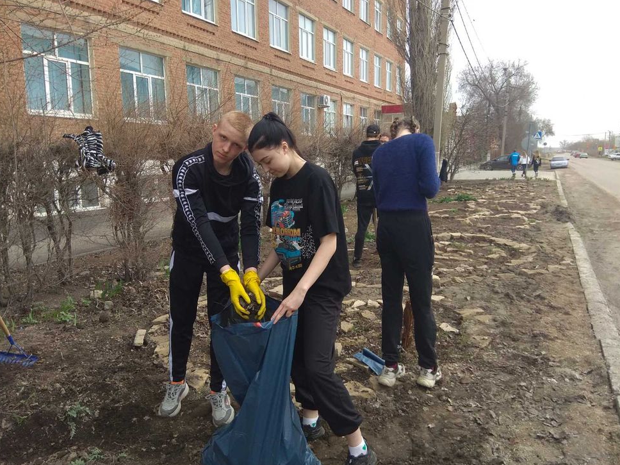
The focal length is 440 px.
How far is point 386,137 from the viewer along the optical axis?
20.3 ft

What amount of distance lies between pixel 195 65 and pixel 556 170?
35241 mm

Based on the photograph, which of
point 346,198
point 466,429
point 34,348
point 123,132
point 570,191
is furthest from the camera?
point 570,191

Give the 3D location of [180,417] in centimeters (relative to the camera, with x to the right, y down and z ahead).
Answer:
(-80, 113, 272)

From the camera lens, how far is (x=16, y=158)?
3.82 meters

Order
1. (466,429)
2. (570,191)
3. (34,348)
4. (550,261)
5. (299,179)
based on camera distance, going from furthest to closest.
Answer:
(570,191) > (550,261) > (34,348) > (466,429) > (299,179)

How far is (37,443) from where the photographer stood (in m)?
2.46

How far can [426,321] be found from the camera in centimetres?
301

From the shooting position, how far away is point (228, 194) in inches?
97.9

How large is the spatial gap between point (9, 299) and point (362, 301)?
11.2 ft

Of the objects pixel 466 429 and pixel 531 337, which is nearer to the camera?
pixel 466 429

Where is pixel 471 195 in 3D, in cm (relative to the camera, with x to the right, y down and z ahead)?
(581, -135, 1599)

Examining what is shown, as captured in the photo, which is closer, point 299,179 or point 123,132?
point 299,179

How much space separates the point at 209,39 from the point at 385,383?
1545cm

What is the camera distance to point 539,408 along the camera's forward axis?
2838mm

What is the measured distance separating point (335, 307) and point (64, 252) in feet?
11.7

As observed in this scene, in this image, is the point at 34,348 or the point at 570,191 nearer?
the point at 34,348

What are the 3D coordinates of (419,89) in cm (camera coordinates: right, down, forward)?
(421, -547, 1699)

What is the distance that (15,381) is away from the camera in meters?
3.03

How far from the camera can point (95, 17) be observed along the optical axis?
5.39m

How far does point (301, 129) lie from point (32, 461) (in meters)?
8.67

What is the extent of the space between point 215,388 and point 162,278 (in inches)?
116

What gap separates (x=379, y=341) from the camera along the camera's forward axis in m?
3.81
